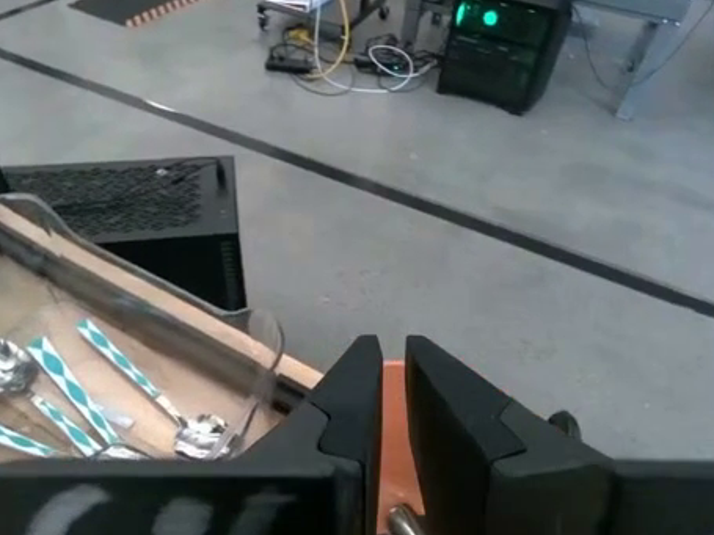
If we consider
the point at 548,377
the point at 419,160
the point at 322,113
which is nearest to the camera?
the point at 548,377

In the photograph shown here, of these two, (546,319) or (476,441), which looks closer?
(476,441)

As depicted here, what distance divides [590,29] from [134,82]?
2.792m

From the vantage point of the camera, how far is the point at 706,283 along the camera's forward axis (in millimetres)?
1710

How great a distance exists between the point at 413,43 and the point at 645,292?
1.793 meters

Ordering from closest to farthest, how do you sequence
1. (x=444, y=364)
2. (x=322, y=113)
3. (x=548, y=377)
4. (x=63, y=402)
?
(x=444, y=364)
(x=63, y=402)
(x=548, y=377)
(x=322, y=113)

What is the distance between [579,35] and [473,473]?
12.272 ft

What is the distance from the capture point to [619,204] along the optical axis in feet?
6.512

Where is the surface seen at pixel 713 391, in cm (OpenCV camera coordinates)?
(98.5, 34.4, 140.9)

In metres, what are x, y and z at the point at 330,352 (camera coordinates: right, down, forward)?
(-0.074, 0.233, 1.394)

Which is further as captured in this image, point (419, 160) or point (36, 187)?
point (419, 160)

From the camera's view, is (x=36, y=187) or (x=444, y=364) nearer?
(x=444, y=364)

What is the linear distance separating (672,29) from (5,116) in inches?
114.62

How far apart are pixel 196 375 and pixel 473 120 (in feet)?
7.261

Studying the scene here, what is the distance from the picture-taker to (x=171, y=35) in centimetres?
275.8

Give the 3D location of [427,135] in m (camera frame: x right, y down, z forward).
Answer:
(0.306, -0.574, 2.225)

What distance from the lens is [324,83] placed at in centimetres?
248.5

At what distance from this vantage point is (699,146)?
2.359m

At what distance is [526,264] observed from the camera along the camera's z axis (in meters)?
1.706

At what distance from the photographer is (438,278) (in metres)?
1.626

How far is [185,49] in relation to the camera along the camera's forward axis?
2.648 meters

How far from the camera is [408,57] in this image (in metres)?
2.637

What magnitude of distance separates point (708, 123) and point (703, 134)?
13.5 cm
